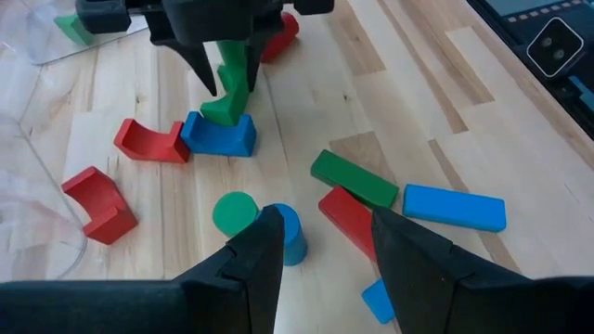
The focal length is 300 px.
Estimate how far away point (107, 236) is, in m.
0.249
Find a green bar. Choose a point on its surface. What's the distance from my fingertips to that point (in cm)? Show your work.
Where the fingertips would meet: at (327, 222), depth ≈ 11.0 cm
Green bar: at (335, 171), depth ≈ 26.1 cm
Ahead = object depth - fingertip depth = 26.1 - 11.0 = 15.1 cm
Right of the fingertips ≈ 2.1 cm
Down from the fingertips ≈ -1.8 cm
Straight-line distance = √(ahead² + right² + down²) = √(15.1² + 2.1² + (-1.8)²) = 15.4 cm
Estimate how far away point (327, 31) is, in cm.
37.1
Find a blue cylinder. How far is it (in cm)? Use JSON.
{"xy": [295, 245], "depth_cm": 19.8}
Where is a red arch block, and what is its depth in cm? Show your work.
Pixel: (149, 145)
Opposite edges: (115, 138), (184, 142)
Span in the image = √((184 - 115)² + (142 - 138)²) = 69 px
Actual span ≈ 6.3 cm
Depth = focal length · actual span / span in the image = 300 · 6.3 / 69 = 27.4 cm
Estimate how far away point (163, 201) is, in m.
0.274
